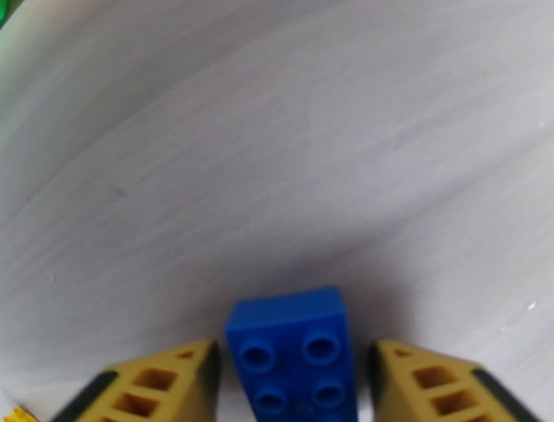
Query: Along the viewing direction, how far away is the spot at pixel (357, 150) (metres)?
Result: around 0.084 m
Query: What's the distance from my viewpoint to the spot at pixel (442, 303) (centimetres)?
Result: around 8.8 cm
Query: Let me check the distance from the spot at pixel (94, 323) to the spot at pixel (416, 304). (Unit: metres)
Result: around 0.117 m
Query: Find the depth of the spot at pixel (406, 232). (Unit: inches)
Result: around 3.4 in
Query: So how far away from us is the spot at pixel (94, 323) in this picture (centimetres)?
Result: around 9.8 cm
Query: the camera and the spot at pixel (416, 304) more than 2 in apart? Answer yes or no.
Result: yes
